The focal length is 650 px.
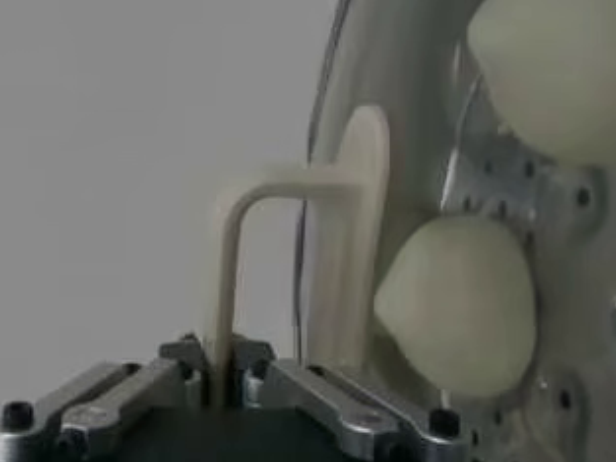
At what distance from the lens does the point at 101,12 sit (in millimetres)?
453

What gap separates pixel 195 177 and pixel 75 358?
0.174 meters

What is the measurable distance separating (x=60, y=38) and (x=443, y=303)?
34.0cm

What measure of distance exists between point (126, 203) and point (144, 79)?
9.6 cm

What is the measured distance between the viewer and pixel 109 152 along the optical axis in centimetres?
47.5

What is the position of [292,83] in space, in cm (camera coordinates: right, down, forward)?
(-1.4, -11.4, 50.2)

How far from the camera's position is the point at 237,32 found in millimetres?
483

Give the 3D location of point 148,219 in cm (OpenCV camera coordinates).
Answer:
(-12.5, -0.9, 49.4)

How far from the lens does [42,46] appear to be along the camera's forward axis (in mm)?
446

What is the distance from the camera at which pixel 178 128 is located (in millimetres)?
486

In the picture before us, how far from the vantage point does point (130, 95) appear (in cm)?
47.1

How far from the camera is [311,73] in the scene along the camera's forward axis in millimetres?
503

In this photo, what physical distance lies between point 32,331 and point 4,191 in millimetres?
113

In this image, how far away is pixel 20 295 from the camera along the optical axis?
47.8cm

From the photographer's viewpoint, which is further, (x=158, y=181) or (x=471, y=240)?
(x=158, y=181)

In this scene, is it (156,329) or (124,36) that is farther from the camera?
(156,329)

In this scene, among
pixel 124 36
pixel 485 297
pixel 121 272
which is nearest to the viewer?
pixel 485 297
